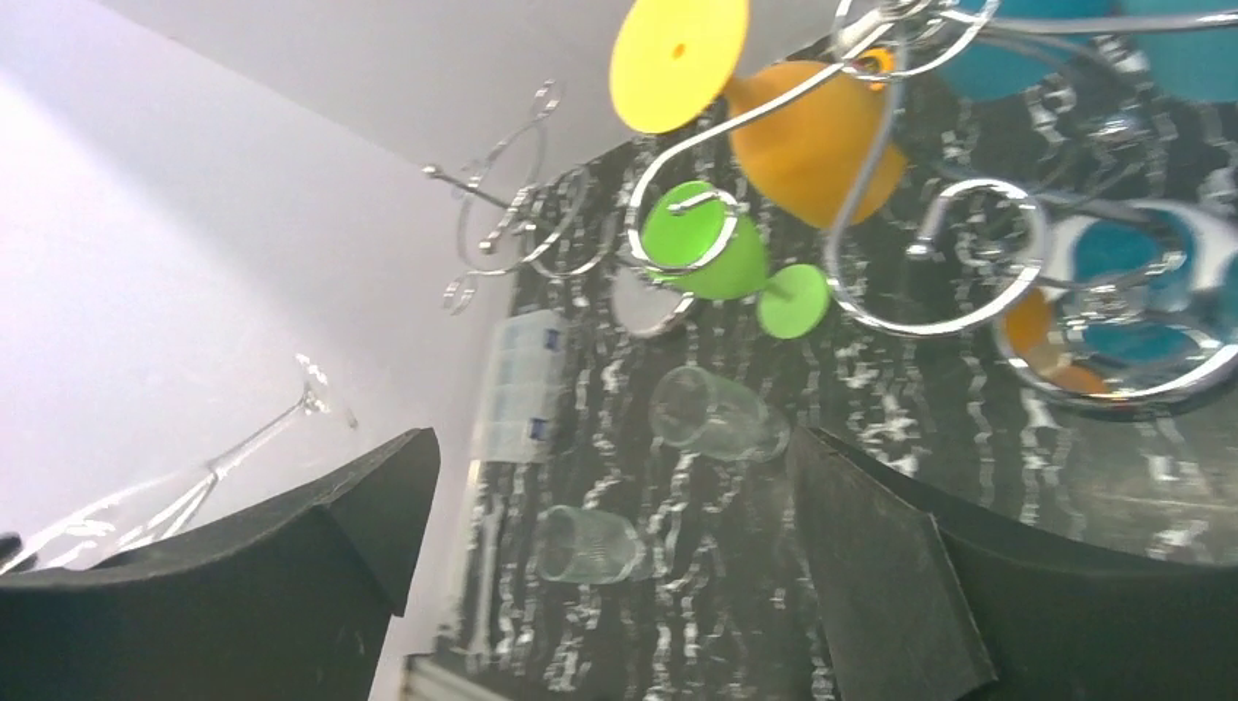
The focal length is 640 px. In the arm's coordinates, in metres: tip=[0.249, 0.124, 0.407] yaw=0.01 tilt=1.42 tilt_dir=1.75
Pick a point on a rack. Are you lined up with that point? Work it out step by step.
Rack: at (895, 29)
Where the gripper would land if lowered straight down: (1067, 577)
Error right in the image ≈ 0.071 m (measured parallel to the ground, though from here the point appears left of the landing spot)
Error up in the image ≈ 0.141 m
Image right, in the arm's axes = (cos(yaw), sin(yaw)) = (cos(0.01), sin(0.01)) = (1.000, 0.010)
Image up, in the arm's axes = (-sin(yaw), cos(yaw)) = (-0.010, 1.000)
Move = error right * image right + error up * image up = 0.071 * (1.000, 0.010) + 0.141 * (-0.010, 1.000) = (0.070, 0.142) m
Target = tip + move = (0.249, 0.124) + (0.070, 0.142) = (0.319, 0.266) m
Distance to move = sqrt(0.070^2 + 0.142^2) = 0.158 m
Lined up (within 0.02 m)? 0.158 >= 0.02, so no
